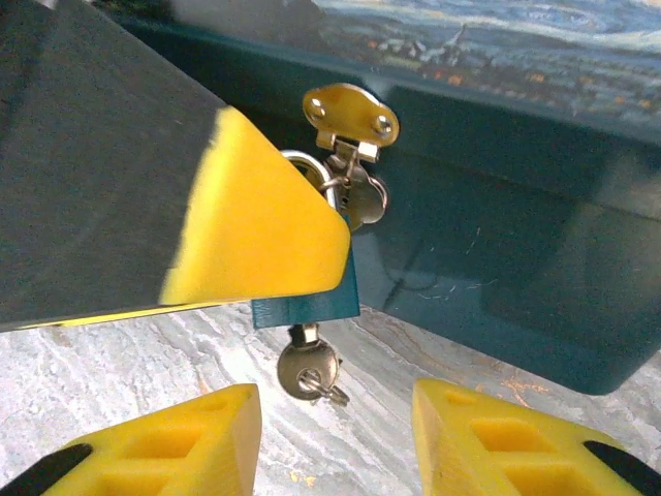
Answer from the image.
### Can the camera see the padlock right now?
yes

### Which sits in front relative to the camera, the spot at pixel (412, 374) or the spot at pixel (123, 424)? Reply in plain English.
The spot at pixel (123, 424), I think.

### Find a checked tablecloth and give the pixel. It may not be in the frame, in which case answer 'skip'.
skip

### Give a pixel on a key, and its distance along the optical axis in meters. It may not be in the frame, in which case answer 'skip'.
(307, 369), 0.095 m

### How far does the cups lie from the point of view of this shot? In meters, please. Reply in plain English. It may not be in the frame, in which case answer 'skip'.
skip

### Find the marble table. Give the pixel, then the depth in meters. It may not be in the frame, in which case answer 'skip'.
(124, 351), 0.211 m

